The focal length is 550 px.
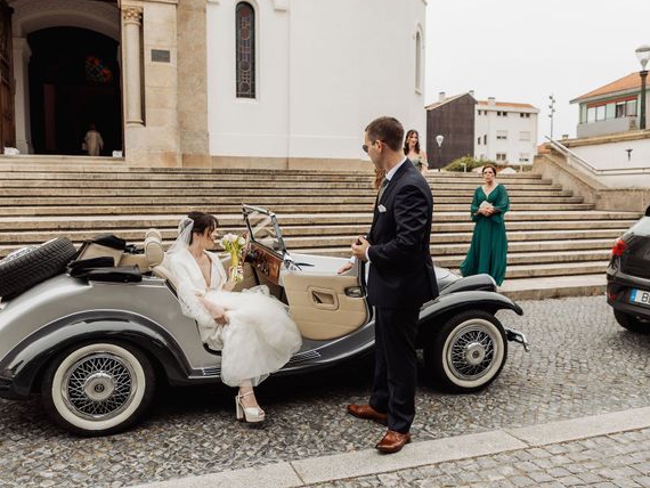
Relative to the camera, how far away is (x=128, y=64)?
1388cm

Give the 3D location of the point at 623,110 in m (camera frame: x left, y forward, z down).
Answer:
(-25.07, 46.35, -11.27)

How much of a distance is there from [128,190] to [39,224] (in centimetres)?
235

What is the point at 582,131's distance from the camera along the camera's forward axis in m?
50.7

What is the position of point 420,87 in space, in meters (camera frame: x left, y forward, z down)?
(-3.51, 20.17, -5.79)

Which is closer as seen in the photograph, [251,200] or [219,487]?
[219,487]

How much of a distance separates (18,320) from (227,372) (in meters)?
1.29

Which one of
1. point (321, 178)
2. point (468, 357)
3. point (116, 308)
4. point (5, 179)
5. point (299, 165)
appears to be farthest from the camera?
point (299, 165)

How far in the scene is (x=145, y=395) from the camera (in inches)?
134

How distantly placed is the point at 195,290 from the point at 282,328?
64 cm

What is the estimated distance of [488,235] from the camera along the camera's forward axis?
24.2 ft

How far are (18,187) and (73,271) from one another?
748 centimetres

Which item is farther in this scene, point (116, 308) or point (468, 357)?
point (468, 357)

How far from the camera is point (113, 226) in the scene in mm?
8369

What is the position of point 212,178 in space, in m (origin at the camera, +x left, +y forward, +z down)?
(2.47, 11.94, -1.44)

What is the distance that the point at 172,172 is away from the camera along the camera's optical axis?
12.3m

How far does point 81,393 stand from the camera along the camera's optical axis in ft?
10.9

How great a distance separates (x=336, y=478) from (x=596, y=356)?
10.9 feet

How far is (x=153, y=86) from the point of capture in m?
13.9

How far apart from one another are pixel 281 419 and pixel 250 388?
12.3 inches

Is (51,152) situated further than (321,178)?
Yes

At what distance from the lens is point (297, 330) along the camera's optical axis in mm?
3772

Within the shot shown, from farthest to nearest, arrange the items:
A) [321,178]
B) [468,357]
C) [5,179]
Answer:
[321,178], [5,179], [468,357]
